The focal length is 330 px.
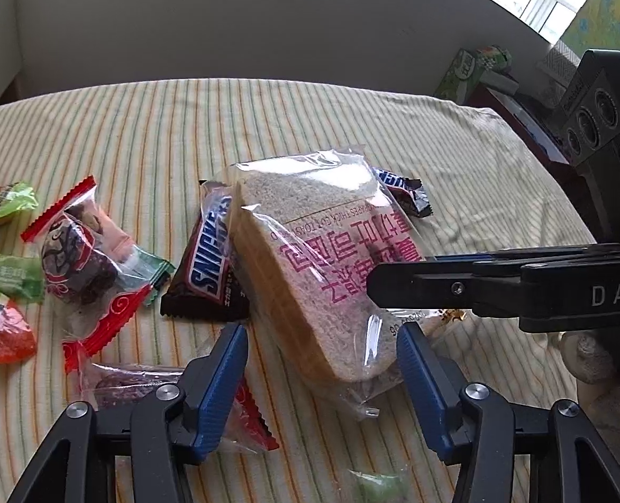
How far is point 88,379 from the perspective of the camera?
0.09 meters

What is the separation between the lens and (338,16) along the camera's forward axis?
0.58 meters

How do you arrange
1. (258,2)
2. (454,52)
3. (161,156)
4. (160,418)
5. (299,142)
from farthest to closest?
(454,52), (258,2), (299,142), (161,156), (160,418)

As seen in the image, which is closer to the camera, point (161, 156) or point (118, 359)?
point (118, 359)

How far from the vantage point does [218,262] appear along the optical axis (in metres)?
0.15

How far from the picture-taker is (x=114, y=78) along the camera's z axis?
535 millimetres

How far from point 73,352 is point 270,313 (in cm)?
8.8

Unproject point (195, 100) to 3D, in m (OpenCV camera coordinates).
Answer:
(-0.093, -0.121, 0.231)

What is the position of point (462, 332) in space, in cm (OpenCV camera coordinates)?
(9.1, 4.9, 17.5)

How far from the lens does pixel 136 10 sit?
432 millimetres

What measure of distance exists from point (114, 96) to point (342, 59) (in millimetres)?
629

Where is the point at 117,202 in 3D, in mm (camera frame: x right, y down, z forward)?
(-112, -28, 164)

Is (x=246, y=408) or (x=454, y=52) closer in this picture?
(x=246, y=408)

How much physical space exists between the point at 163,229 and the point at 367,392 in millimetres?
131

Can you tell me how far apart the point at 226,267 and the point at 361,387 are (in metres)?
0.08

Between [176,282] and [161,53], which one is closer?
[176,282]

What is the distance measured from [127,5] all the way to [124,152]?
1.693 feet

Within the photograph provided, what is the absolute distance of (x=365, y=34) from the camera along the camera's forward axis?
0.64 m

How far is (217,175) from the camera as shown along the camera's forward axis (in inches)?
7.68

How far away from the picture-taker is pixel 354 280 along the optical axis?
13.0 centimetres

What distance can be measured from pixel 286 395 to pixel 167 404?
71 millimetres

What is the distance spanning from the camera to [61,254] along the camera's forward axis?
4.34 inches

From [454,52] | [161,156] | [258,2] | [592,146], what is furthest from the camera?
[454,52]
